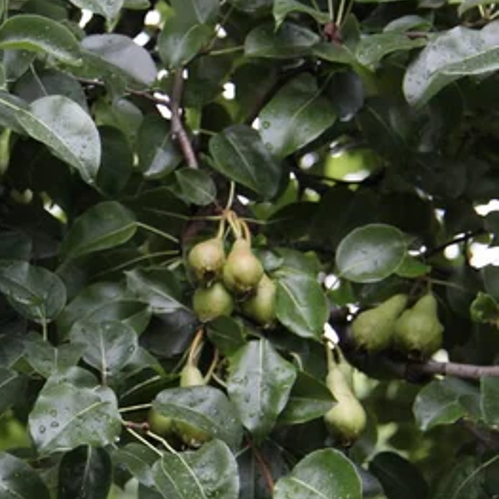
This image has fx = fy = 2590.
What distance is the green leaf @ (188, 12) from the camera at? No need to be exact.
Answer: Around 1.5m.
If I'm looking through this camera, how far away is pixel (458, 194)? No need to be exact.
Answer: Around 1.6m.
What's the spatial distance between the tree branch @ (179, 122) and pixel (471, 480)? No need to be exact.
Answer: Around 0.3m.
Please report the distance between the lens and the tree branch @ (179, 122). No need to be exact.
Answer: Around 1.5m.
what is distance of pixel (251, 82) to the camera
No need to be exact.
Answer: Around 1.5m.
